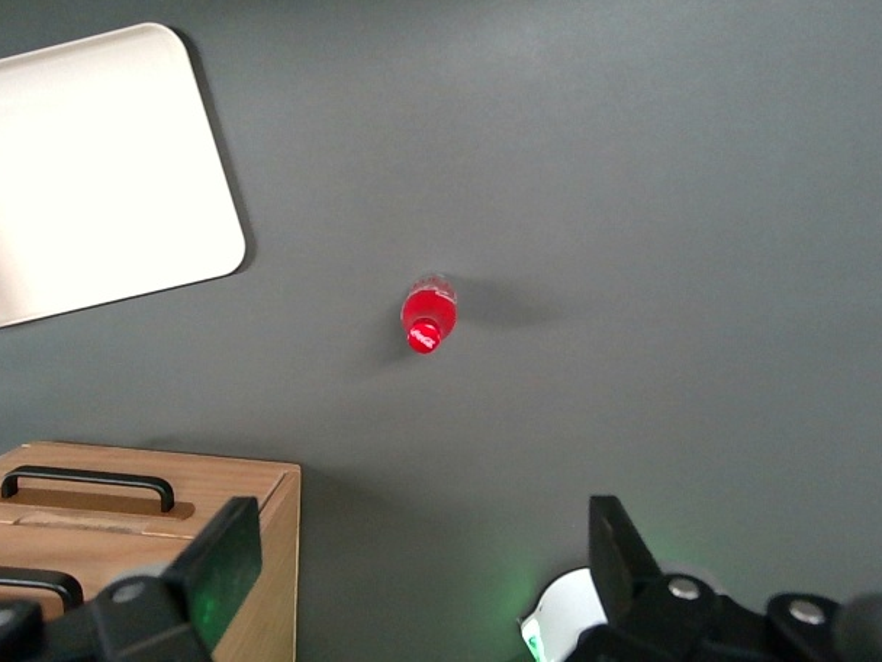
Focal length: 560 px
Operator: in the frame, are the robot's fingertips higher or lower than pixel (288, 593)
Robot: higher
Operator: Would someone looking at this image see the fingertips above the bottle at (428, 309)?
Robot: no
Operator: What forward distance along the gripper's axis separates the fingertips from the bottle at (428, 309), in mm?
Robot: 348 mm
